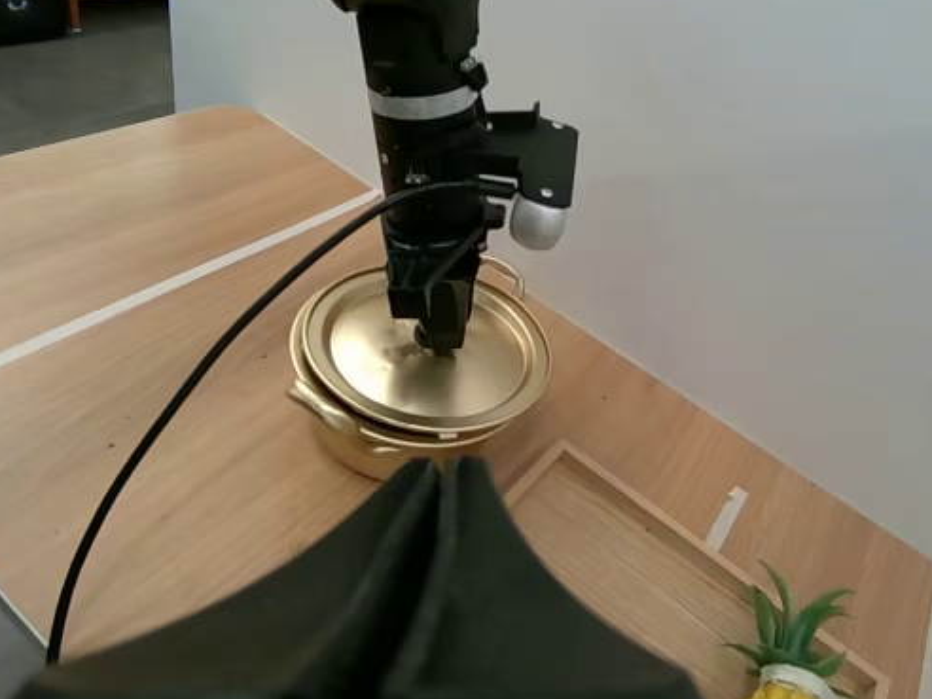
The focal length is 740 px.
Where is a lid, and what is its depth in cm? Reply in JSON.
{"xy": [366, 357], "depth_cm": 48.7}
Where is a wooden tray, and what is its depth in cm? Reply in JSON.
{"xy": [624, 555], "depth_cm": 49.3}
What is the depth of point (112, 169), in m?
0.674
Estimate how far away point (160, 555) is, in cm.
41.6
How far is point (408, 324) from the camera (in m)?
0.519
